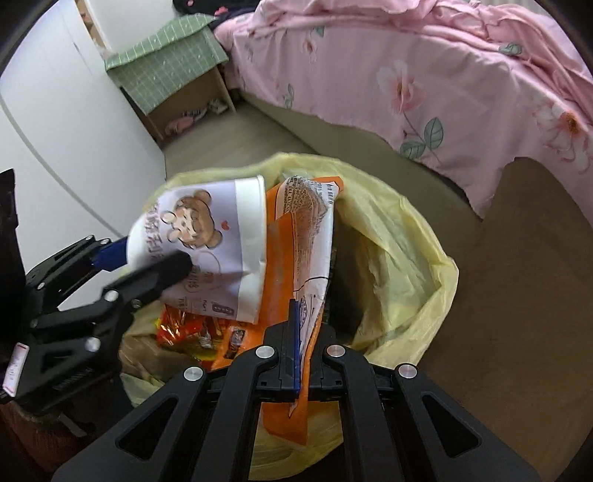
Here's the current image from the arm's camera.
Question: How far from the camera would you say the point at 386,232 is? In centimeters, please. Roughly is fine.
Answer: 12 cm

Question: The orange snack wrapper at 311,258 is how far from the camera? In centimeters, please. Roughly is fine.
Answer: 9 cm

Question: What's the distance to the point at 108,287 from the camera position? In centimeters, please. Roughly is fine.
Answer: 8 cm

